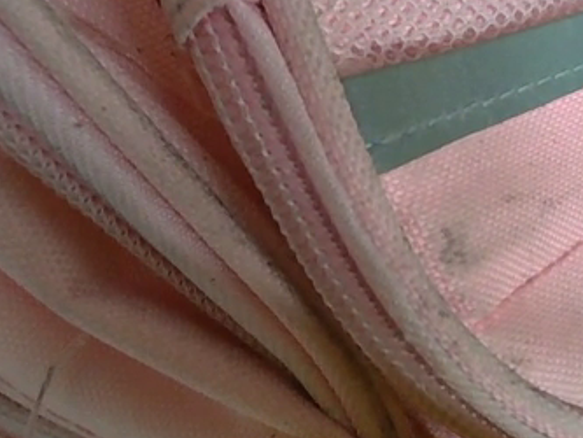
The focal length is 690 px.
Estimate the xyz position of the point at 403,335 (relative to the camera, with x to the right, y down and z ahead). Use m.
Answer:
(0.013, 0.014, 0.081)

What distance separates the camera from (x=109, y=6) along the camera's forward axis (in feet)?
0.259

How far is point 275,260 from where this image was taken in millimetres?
85

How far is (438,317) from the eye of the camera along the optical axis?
0.082 metres

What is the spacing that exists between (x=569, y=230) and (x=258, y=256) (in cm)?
4.9

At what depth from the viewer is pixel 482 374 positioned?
8.4cm

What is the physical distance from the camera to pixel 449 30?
95 millimetres

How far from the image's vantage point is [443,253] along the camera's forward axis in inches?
3.60

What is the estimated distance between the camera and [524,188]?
0.321ft

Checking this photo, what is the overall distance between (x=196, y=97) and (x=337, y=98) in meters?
0.016

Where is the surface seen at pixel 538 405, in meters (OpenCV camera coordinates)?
(0.032, 0.025, 0.088)

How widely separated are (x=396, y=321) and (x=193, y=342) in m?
0.027

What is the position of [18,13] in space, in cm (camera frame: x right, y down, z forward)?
(-2.7, -2.0, 7.2)

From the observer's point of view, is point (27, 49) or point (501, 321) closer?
point (27, 49)

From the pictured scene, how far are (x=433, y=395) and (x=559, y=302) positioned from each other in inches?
1.09

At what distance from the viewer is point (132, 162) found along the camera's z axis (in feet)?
0.259

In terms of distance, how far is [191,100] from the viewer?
81mm

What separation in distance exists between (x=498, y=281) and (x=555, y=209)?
1.6 centimetres

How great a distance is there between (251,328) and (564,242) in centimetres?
4.9
